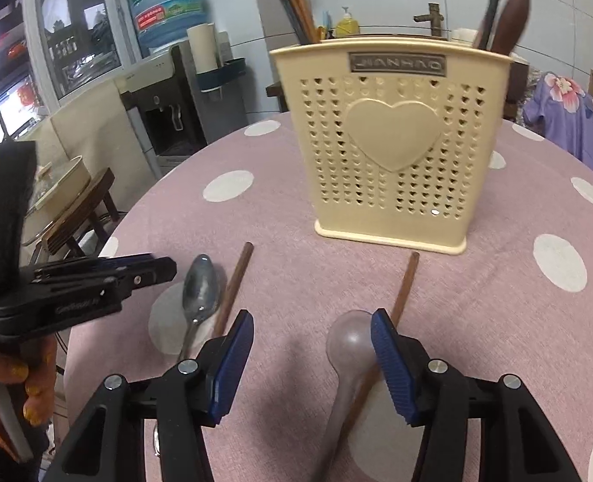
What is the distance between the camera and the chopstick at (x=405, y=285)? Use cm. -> Close to 17.7 centimetres.
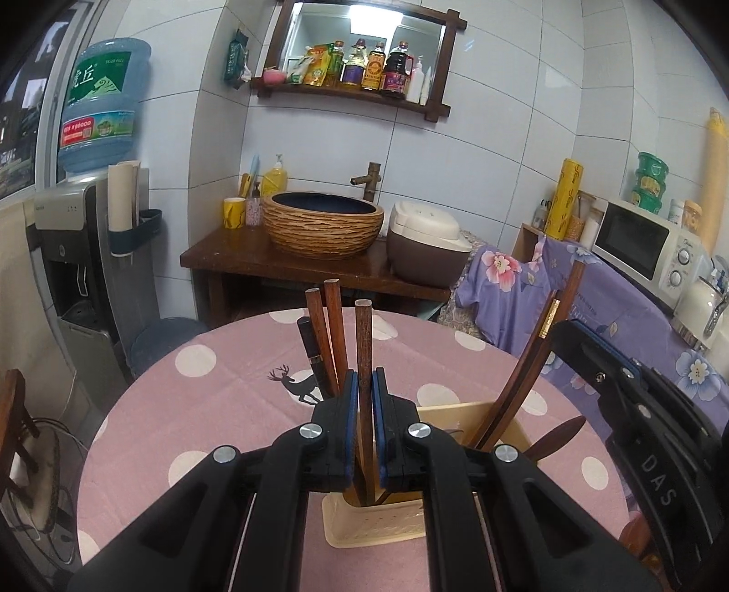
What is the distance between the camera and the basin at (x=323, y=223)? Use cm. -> Close to 69.3 centimetres.
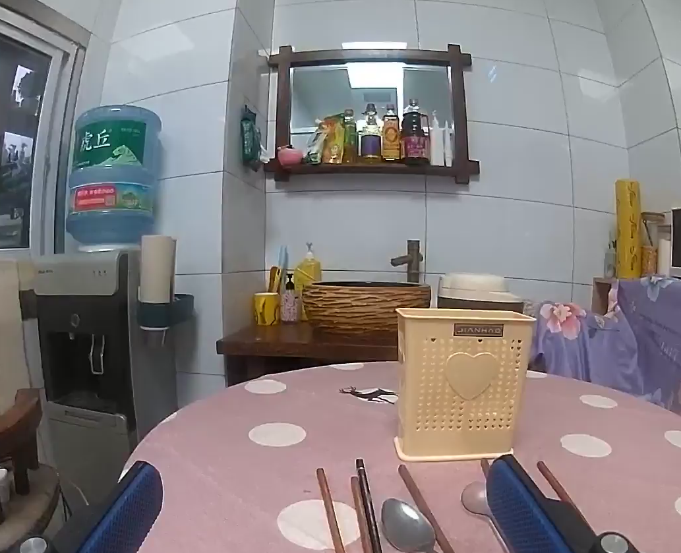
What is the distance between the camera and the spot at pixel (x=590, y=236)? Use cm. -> Close to 138.1 centimetres.
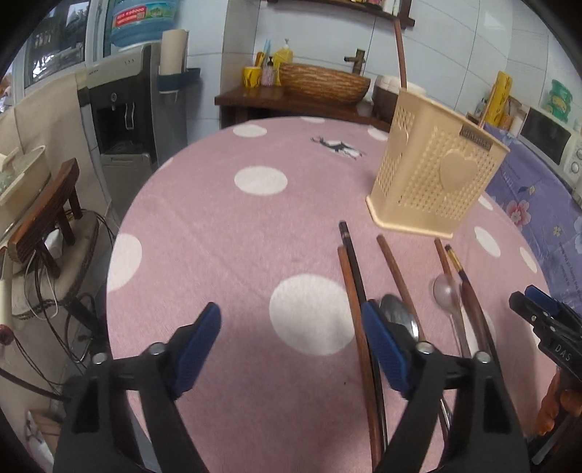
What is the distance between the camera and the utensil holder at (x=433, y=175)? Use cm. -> Close to 18.8 centimetres.
